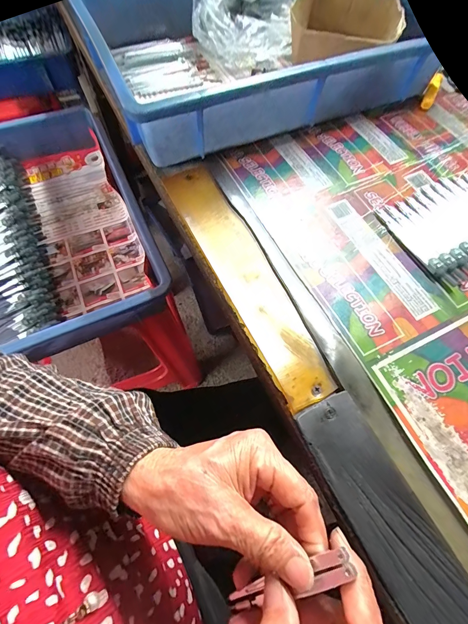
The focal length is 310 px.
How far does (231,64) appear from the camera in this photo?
438 millimetres

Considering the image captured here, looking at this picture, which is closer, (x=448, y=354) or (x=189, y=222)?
(x=448, y=354)

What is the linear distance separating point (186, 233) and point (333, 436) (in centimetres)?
23.8

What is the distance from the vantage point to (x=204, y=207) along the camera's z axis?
345 millimetres

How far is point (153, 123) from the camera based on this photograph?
1.002 feet

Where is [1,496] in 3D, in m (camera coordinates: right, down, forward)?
(-0.144, 0.115, 0.195)

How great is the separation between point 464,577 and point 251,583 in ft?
0.450

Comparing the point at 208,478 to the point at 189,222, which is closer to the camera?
the point at 208,478

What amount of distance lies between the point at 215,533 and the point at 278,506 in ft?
0.203

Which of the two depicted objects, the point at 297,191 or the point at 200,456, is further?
the point at 297,191

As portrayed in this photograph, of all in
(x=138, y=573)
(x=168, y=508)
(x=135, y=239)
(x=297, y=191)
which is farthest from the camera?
(x=135, y=239)

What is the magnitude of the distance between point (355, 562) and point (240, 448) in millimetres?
81

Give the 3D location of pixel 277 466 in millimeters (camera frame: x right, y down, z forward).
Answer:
(26, 92, 187)

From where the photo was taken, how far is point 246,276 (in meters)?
0.303

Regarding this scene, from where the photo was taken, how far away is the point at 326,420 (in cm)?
24.0

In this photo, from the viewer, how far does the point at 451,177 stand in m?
0.372

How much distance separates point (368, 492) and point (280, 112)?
0.387 metres

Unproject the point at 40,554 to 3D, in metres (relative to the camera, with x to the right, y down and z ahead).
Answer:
(-0.118, 0.147, 0.191)

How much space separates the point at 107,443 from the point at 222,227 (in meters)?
0.226

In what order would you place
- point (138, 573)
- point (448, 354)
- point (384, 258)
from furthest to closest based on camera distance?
point (384, 258), point (448, 354), point (138, 573)

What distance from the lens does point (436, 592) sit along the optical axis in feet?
0.648

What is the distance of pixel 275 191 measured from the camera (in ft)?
1.162

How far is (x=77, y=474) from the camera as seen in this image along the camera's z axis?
0.643 feet
